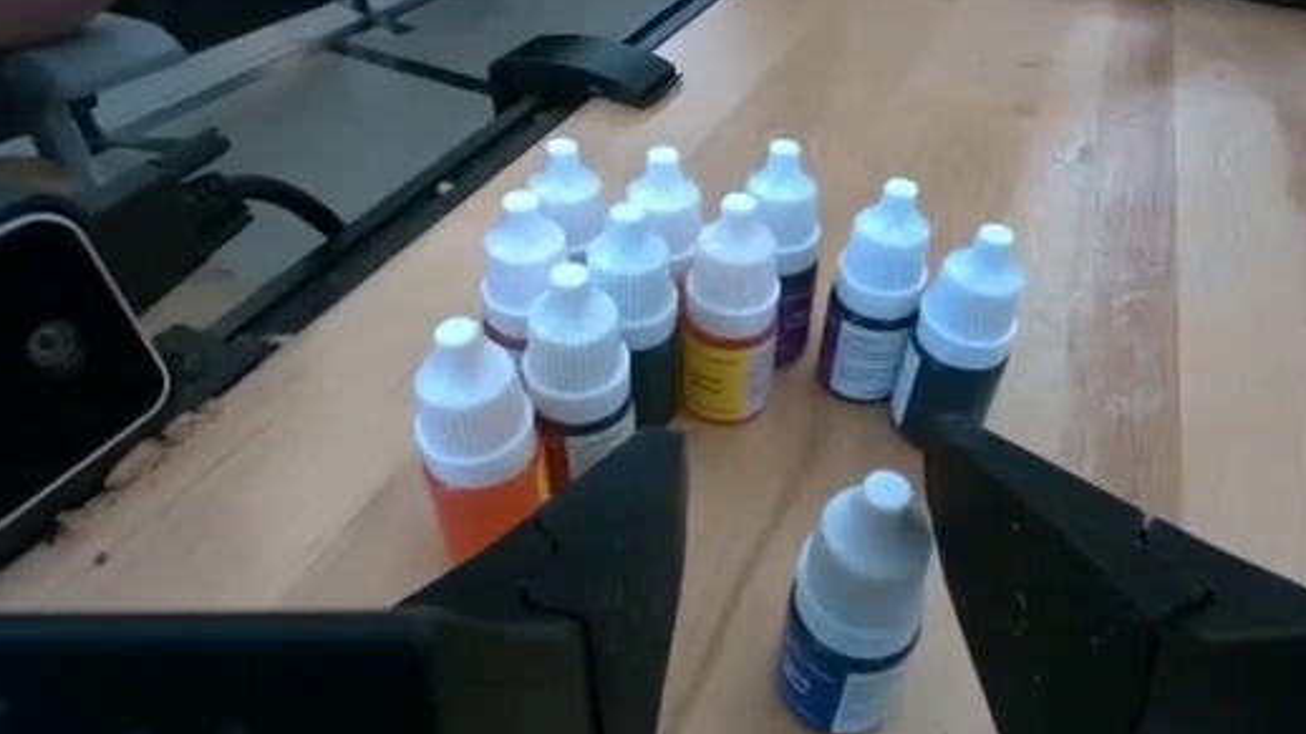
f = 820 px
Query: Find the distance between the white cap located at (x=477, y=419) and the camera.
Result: The camera is 11.8 cm from the white cap located at (x=477, y=419).
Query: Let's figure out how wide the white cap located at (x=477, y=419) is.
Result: Close to 1.6 cm.
